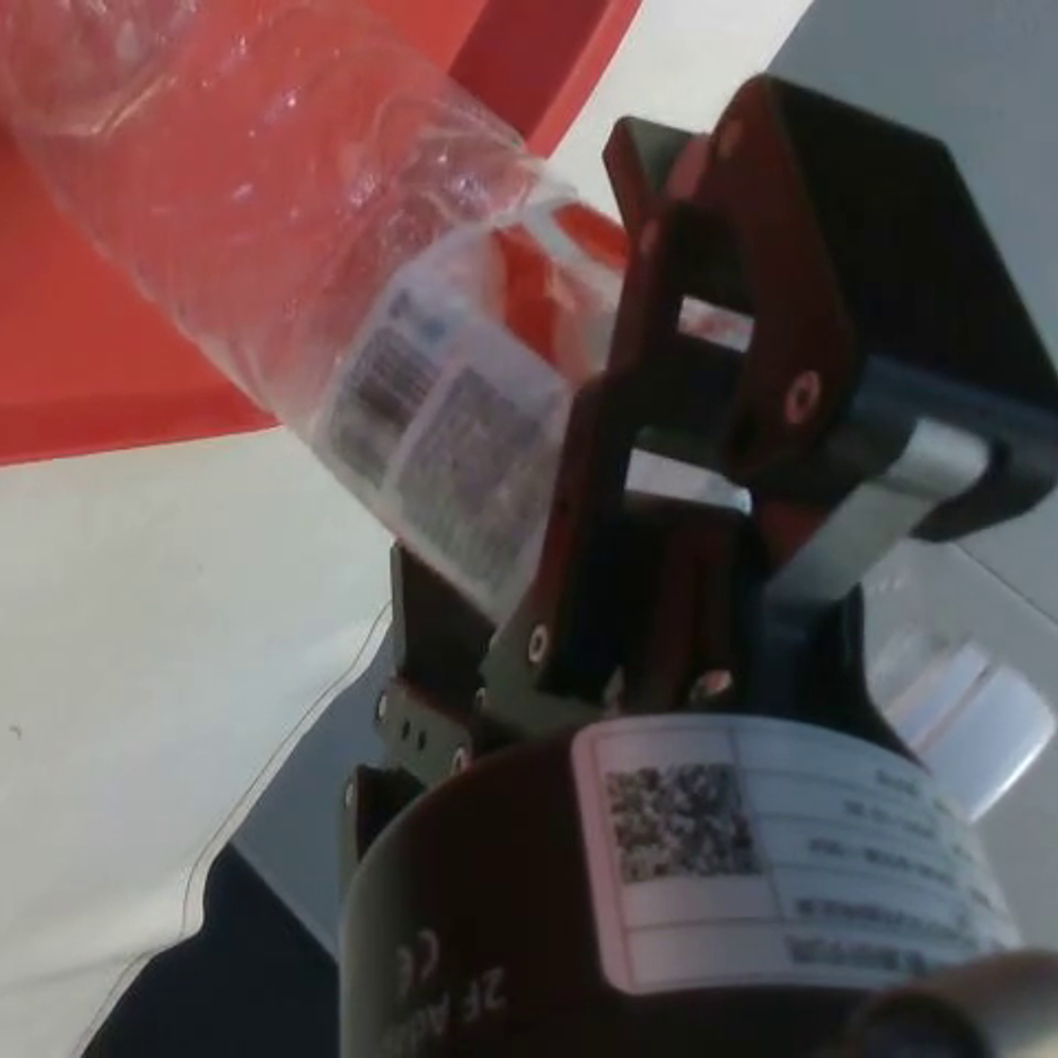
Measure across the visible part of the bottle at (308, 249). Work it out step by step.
True span ≈ 6.6 cm
Opposite edges: (210, 355), (460, 88)
Apparent span = √((460 - 210)² + (355 - 88)²) = 366 px
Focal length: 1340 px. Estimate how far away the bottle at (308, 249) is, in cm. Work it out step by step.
Depth = focal length × true span / apparent span = 1340 × 6.6 / 366 = 24.2 cm
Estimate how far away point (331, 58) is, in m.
0.235
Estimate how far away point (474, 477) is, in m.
0.215
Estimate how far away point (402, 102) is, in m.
0.231
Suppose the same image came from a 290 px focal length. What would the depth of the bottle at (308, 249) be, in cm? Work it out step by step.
Depth = focal length × true span / apparent span = 290 × 6.6 / 366 = 5.2 cm
